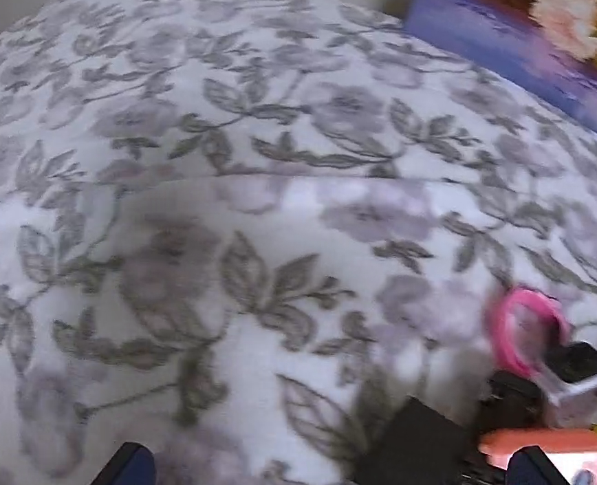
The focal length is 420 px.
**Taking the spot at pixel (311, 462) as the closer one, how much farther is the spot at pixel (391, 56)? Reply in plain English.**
193 millimeters farther.

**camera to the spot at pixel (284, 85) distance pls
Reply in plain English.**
It's 343 millimeters away.

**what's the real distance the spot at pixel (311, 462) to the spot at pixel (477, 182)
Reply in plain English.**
Around 223 millimeters, point to point.

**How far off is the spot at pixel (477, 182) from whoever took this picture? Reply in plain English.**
I'd say 289 millimeters.

